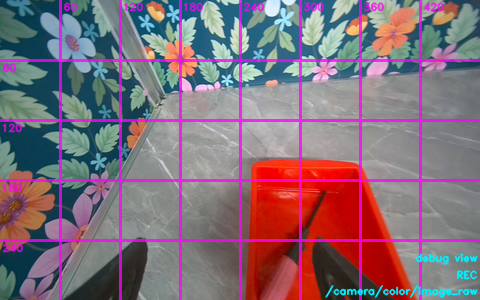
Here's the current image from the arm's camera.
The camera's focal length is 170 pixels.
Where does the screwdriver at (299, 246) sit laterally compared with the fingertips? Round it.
Just about 0.08 m to the right.
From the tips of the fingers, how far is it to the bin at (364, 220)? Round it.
About 0.17 m from the bin at (364, 220).
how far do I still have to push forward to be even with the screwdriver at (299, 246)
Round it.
0.06 m forward.
